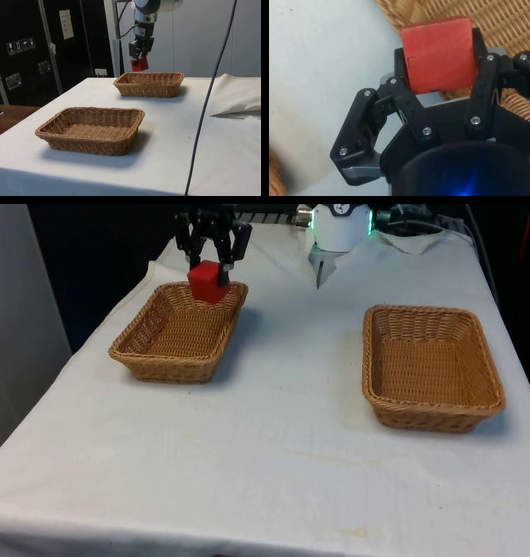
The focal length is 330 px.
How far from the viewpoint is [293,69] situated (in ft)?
1.392

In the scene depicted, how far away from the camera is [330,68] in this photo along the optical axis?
0.421 meters

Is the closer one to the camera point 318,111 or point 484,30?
point 484,30

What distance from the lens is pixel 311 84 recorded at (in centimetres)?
43.2

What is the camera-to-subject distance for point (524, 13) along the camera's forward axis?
0.369 m

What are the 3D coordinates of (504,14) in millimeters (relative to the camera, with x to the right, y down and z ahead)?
(116, -93, 369)

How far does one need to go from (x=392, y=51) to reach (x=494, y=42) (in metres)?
0.120

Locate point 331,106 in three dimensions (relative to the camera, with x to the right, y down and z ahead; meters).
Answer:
(-0.091, 0.011, 0.445)

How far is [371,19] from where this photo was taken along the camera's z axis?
392 mm

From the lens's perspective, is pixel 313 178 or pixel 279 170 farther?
pixel 313 178

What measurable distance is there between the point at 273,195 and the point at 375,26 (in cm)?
27.0

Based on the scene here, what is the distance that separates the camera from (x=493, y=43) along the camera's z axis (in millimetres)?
381

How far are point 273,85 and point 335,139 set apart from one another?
0.111 m

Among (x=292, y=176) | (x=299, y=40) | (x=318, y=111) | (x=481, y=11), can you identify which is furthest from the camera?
(x=292, y=176)

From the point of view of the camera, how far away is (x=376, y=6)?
386 millimetres

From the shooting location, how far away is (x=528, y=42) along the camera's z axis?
0.381 meters

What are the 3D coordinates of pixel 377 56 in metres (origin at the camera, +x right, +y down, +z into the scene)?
(-0.028, -0.052, 0.412)

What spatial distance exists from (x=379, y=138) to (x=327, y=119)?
0.077 m

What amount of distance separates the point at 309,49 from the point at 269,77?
0.069m

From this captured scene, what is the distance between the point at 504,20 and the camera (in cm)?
37.1

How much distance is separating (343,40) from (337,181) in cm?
21.8

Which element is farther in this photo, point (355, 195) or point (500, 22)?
point (355, 195)

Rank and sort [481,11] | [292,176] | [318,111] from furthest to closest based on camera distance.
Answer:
[292,176] > [318,111] > [481,11]
